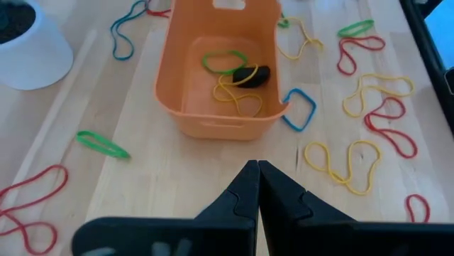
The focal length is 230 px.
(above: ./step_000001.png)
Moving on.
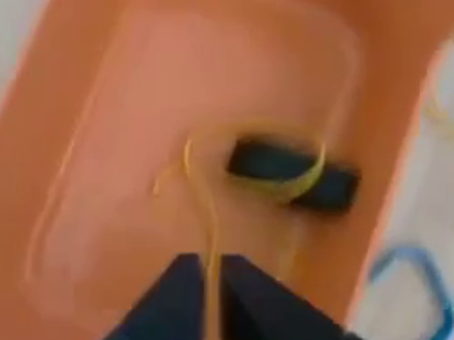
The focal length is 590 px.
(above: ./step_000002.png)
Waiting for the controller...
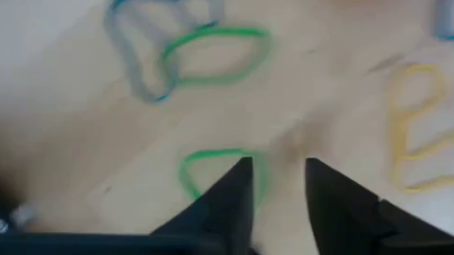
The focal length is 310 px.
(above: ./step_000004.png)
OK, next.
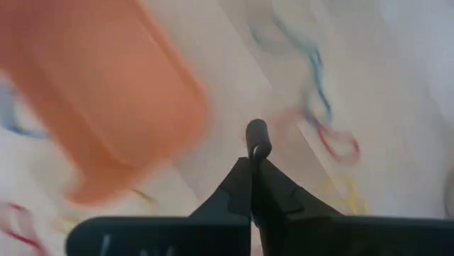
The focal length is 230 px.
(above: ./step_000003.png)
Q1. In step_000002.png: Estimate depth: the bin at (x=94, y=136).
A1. 25.5 cm.

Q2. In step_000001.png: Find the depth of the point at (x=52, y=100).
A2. 31.0 cm.

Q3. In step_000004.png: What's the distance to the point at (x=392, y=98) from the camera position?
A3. 20.5 cm.

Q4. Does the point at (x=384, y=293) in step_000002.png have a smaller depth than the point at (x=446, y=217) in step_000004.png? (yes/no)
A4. No.

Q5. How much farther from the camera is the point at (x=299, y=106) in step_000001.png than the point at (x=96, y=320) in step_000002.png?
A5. 8.7 cm.

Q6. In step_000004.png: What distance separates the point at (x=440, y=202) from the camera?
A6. 21.9 cm.

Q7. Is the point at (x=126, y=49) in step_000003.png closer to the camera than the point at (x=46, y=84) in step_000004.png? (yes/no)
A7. No.

